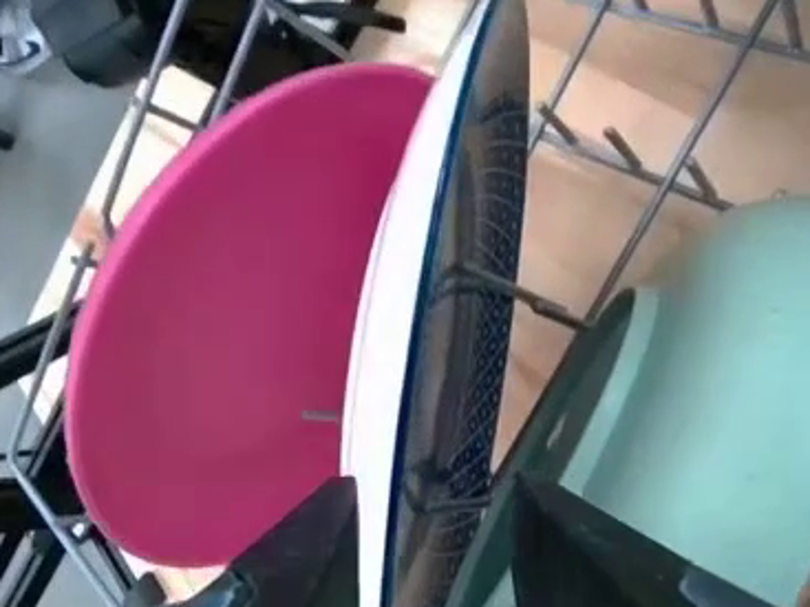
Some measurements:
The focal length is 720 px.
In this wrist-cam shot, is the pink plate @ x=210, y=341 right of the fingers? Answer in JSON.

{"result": false}

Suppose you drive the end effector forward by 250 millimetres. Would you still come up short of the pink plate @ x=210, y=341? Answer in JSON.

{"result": false}

